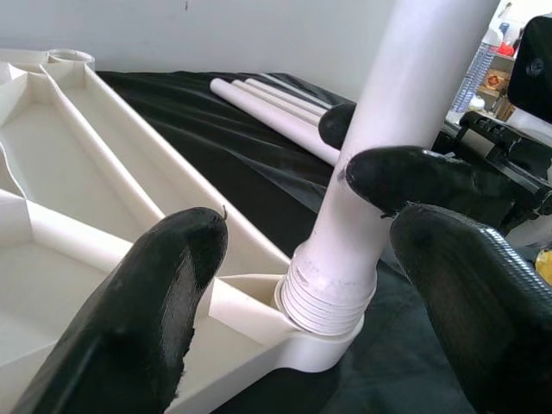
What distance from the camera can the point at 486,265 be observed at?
0.07 m

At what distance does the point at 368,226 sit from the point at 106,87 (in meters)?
0.37

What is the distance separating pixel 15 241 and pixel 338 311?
211 millimetres

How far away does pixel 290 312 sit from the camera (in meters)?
0.20

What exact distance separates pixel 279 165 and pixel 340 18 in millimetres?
574

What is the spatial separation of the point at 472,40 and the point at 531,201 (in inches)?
2.70

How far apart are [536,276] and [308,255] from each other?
12.9cm

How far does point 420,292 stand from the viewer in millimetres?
90

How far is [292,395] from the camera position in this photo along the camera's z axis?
0.20 meters

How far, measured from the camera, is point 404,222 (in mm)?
95

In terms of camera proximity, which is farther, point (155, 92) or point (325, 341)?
point (155, 92)

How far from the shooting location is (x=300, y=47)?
838 millimetres

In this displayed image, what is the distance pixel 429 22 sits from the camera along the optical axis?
4.94 inches

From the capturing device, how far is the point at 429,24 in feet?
0.41

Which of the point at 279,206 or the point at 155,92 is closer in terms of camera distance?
the point at 279,206

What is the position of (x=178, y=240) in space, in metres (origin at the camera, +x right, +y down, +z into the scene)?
(-0.022, 0.007, 0.075)

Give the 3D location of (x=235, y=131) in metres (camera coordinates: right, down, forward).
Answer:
(-0.066, -0.111, 0.516)

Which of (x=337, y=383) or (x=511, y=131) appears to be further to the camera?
(x=337, y=383)

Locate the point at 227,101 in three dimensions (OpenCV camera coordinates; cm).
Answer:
(-9.0, -18.1, 59.9)

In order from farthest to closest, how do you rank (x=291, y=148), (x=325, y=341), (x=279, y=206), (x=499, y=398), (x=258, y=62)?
(x=258, y=62), (x=291, y=148), (x=279, y=206), (x=325, y=341), (x=499, y=398)

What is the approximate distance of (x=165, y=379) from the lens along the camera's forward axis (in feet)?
0.21

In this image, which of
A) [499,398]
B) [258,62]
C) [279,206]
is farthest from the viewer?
[258,62]

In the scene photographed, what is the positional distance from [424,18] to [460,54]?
19mm
